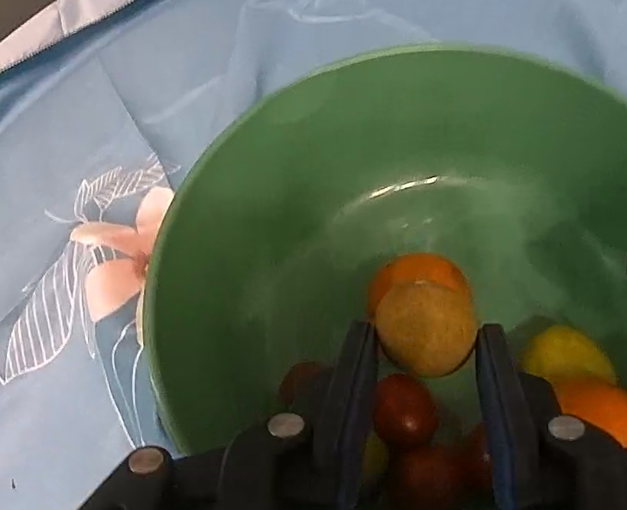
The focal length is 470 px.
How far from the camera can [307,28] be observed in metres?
0.332

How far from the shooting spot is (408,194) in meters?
0.221

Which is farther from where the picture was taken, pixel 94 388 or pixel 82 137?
pixel 82 137

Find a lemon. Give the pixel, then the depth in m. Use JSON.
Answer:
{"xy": [565, 352], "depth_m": 0.152}

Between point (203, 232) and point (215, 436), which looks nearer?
point (215, 436)

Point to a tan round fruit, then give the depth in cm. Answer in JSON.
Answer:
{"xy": [427, 336], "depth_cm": 10.8}

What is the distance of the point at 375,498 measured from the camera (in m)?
0.156

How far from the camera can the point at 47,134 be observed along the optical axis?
13.35 inches

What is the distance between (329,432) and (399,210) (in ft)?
0.505

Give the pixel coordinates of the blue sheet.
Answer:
[11,218]

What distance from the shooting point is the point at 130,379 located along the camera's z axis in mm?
188

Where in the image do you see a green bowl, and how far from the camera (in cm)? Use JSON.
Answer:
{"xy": [355, 149], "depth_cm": 20.7}

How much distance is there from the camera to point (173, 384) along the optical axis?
14.7 cm

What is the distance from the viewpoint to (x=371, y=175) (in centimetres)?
21.7

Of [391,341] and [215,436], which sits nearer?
[391,341]

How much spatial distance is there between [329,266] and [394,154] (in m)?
0.060

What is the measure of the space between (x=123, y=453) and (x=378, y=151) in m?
0.192

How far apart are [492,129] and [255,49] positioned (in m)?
0.183

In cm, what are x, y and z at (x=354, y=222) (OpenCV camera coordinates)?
(1.9, -1.5, 22.0)

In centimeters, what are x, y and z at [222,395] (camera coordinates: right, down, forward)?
(-3.7, 5.3, 17.2)

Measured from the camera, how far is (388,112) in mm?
198
